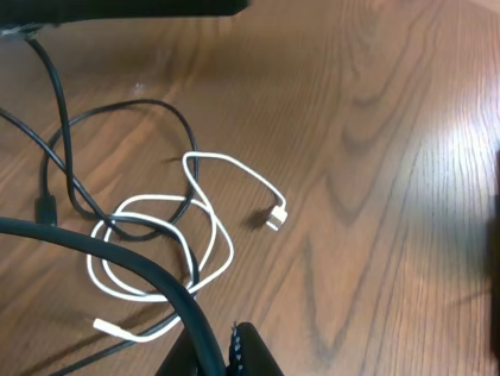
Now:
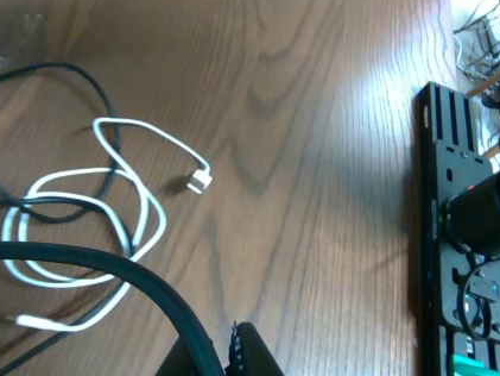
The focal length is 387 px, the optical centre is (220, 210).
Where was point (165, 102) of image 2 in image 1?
[270, 133]
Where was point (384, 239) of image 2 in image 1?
[467, 278]
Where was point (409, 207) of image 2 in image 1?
[492, 253]
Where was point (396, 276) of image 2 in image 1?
[478, 315]
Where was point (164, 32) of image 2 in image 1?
[270, 73]
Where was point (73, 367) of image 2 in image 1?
hidden
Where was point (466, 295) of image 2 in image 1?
out of view
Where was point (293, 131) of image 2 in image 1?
[383, 170]
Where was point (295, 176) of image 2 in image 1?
[383, 211]
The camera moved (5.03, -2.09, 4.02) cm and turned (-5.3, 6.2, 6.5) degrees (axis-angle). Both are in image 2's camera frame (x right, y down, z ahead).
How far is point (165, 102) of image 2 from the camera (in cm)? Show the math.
Match in image 1: (270, 133)
Lens distortion: small
Without the rotation = (270, 133) rotated by (5.3, -6.2, -6.5) degrees = (217, 93)
Parallax in x = 217 - 165 = 52 px
Pixels from centre = 217 - 220 = -3 px
Depth = (focal length * move right - pixels from centre * move ahead) / parallax = (387 * 5.03 - (-3) * 4.02) / 52 = (1946.61 - (-12.06)) / 52 = 1958.67 / 52 = 37.7 cm
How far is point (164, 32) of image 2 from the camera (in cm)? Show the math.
Match in image 1: (270, 73)
Lens distortion: small
Without the rotation = (270, 73) rotated by (5.3, -6.2, -6.5) degrees = (211, 30)
Parallax in x = 211 - 164 = 47 px
Pixels from centre = 211 - 220 = -9 px
Depth = (focal length * move right - pixels from centre * move ahead) / parallax = (387 * 5.03 - (-9) * 4.02) / 47 = (1946.61 - (-36.18)) / 47 = 1982.79 / 47 = 42.2 cm
